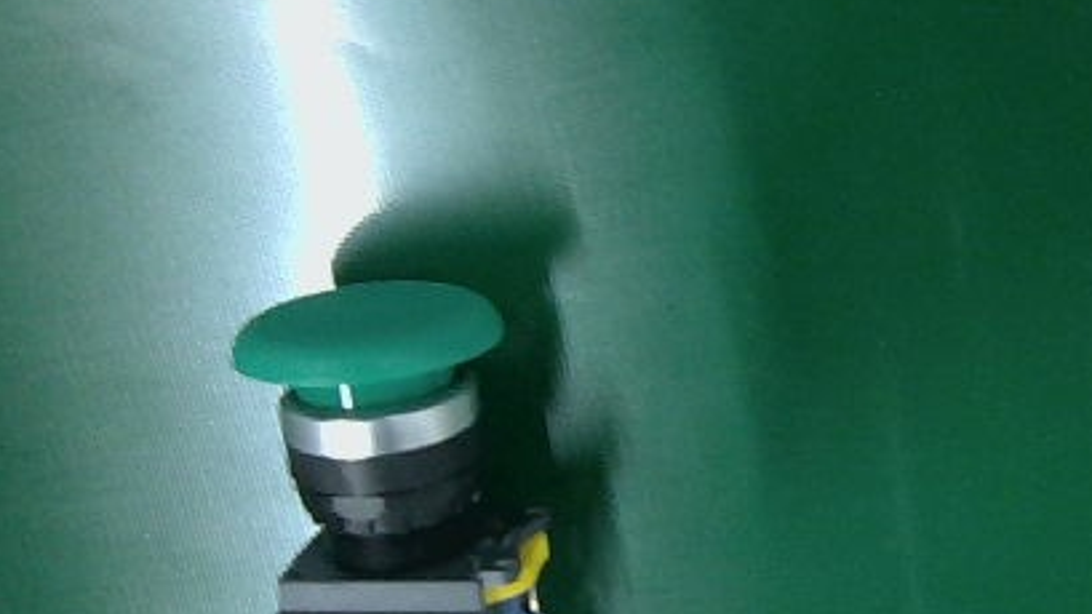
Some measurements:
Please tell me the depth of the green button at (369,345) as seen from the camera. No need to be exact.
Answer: I'd estimate 17 cm.
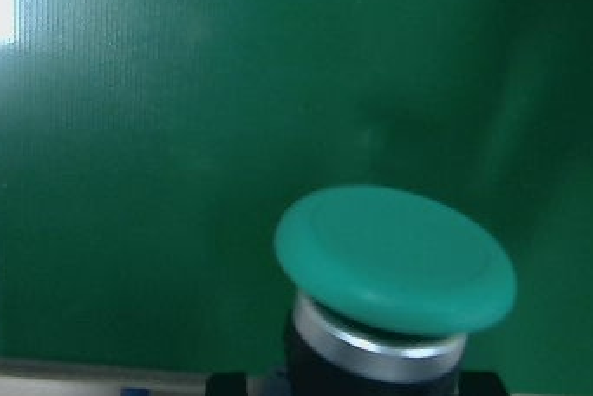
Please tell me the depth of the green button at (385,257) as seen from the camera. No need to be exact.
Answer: I'd estimate 13 cm.
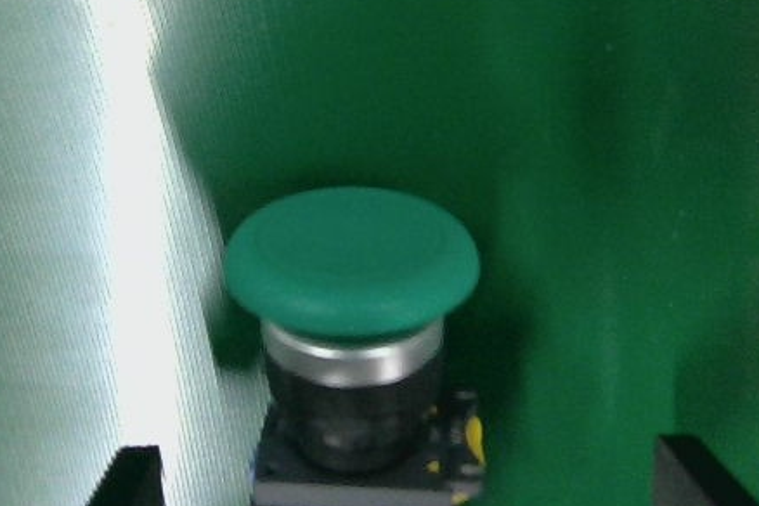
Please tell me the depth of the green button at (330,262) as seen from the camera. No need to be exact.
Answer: I'd estimate 12 cm.
